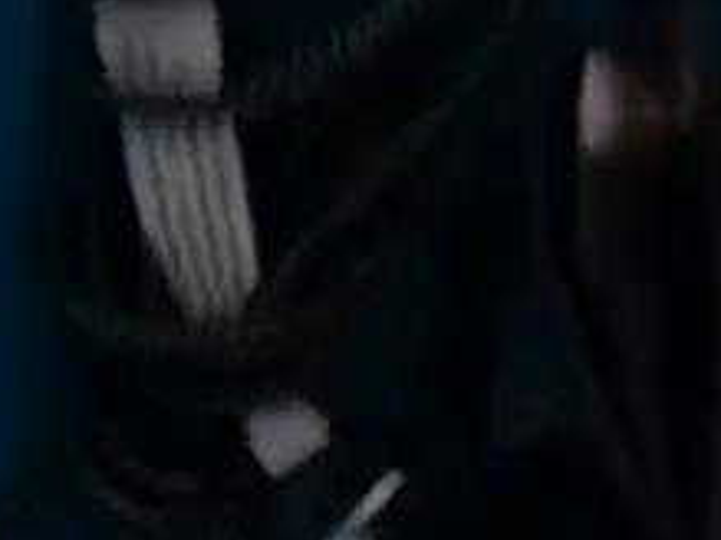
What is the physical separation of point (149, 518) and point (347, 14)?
7.9cm

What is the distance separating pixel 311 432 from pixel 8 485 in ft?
0.183

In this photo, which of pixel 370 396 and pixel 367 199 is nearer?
pixel 367 199

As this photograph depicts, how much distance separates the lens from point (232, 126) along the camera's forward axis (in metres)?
0.142

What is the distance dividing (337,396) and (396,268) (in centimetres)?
2.2

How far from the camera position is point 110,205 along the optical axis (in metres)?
0.162

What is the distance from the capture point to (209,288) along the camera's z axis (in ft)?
0.486

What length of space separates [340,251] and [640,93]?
4.9 cm

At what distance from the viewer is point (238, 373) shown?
0.493ft

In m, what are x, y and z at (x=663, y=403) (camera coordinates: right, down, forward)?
(0.029, 0.013, 0.100)

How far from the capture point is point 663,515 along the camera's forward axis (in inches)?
3.73

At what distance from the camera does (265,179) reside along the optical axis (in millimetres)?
149

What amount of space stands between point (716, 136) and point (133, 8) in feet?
0.243

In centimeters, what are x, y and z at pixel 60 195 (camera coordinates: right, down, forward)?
(-4.2, -1.1, 16.8)

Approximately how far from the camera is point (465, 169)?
0.161 m

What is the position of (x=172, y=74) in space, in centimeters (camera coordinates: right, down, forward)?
(-2.2, -2.4, 14.1)

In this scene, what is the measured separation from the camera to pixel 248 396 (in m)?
0.153

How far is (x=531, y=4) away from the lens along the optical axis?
0.504ft

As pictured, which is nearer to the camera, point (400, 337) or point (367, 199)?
point (367, 199)

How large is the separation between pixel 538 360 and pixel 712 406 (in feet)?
0.234
